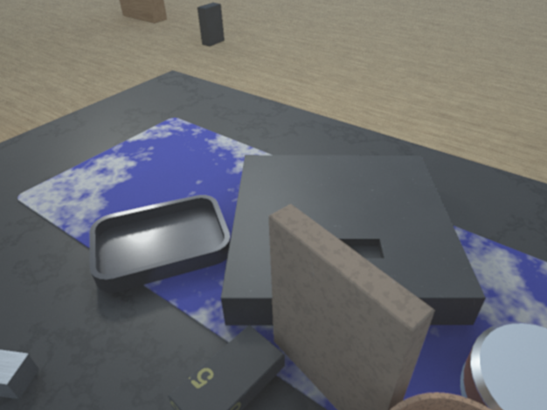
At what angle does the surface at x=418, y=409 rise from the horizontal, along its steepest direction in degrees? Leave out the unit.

90

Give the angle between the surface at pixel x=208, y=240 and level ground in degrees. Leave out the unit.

0

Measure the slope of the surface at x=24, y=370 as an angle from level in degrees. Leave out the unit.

90

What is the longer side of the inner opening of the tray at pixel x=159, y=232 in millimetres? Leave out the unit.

108

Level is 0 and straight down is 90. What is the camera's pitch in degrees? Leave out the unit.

40

